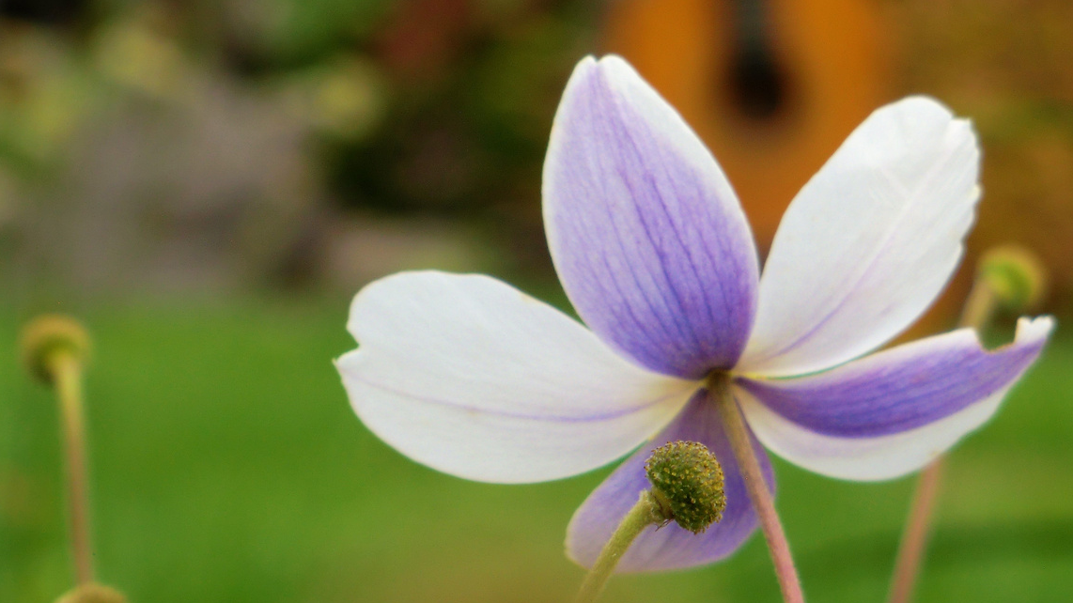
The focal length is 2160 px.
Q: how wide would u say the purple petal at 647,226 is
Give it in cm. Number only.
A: 1.8
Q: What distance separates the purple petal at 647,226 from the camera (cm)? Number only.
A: 20.9
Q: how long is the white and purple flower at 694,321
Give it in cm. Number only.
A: 6.7
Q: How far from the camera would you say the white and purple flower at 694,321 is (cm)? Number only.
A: 21.4
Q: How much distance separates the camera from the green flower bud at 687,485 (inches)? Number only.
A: 7.4
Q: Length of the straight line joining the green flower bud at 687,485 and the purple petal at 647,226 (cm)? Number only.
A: 3.1
